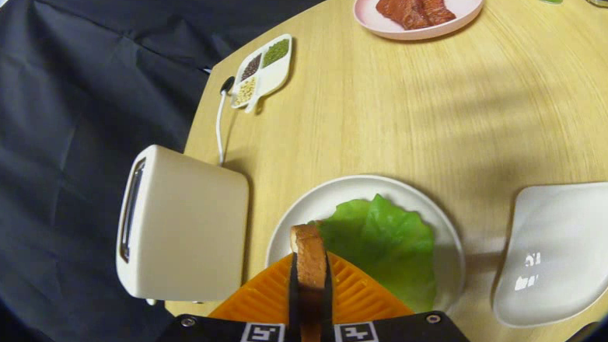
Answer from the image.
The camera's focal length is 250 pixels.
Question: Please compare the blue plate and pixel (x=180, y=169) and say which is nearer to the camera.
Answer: No blue plate visible

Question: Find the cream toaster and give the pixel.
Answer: (x=183, y=225)

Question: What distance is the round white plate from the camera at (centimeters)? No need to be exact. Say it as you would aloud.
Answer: Twenty-seven centimetres

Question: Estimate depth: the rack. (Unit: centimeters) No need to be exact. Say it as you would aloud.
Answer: No rack in this image

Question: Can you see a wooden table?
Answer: Yes

